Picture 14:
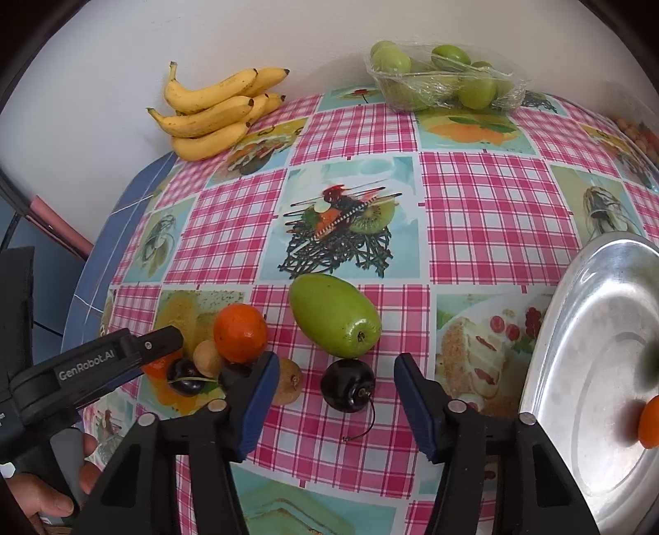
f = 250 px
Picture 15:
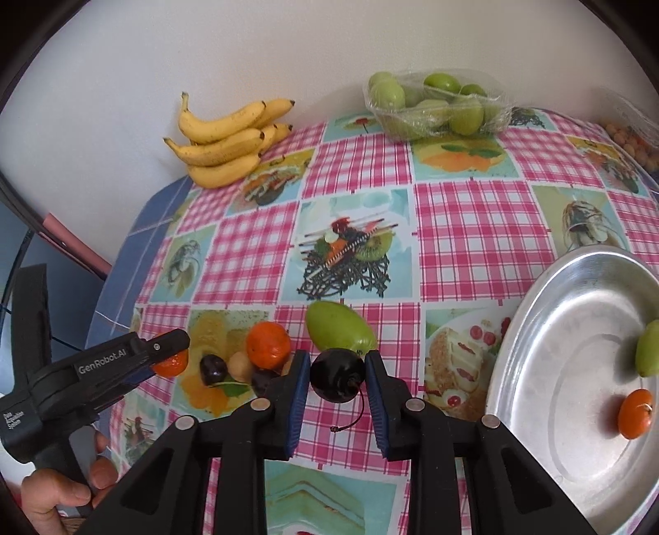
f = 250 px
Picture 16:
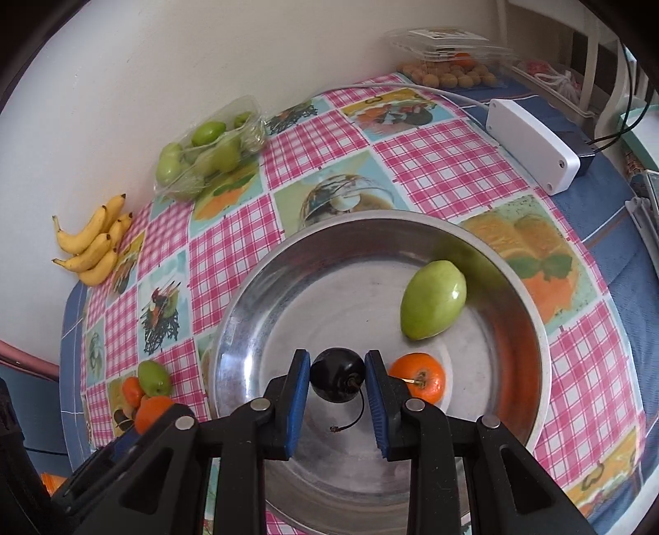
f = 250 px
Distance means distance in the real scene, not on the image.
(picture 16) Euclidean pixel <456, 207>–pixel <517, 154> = 11.0 cm
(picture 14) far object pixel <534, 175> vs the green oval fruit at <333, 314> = Pixel <534, 175>
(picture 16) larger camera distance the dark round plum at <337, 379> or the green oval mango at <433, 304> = The green oval mango
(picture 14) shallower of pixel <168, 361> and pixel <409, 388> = Pixel <409, 388>
